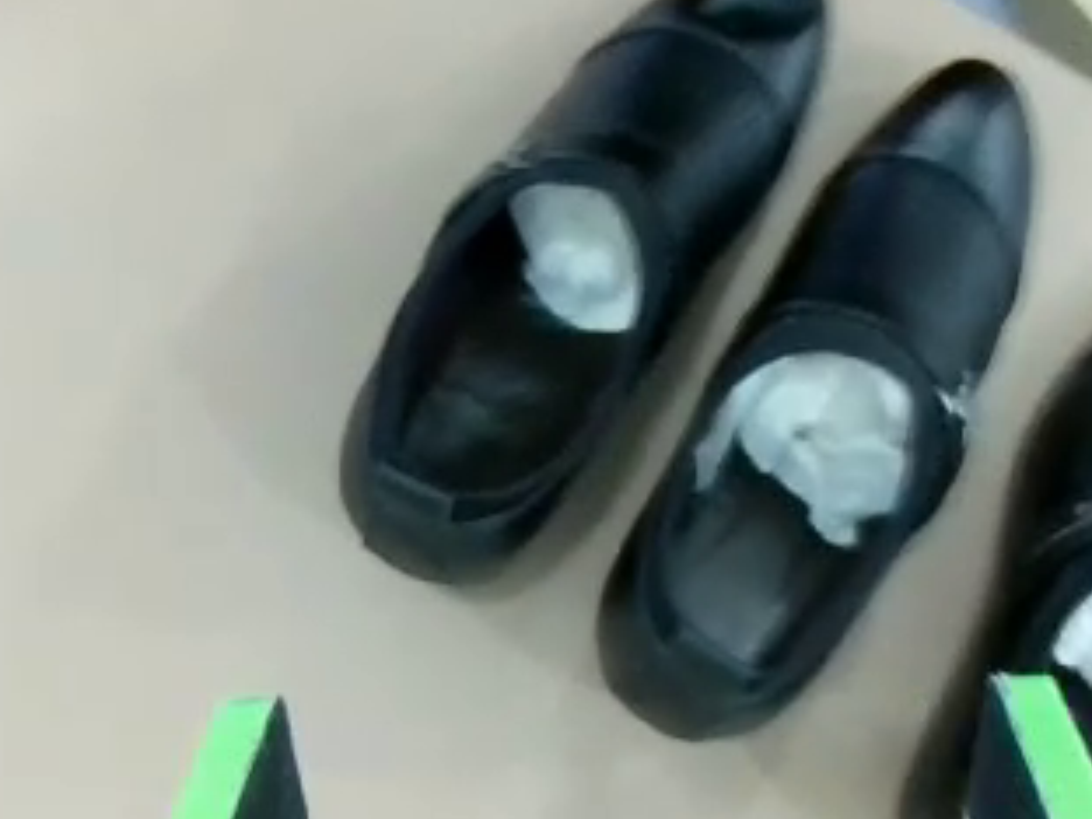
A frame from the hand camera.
For my lab report, what is the width of the black shoe seen at [841, 390] in centimeters? 7.9 centimetres
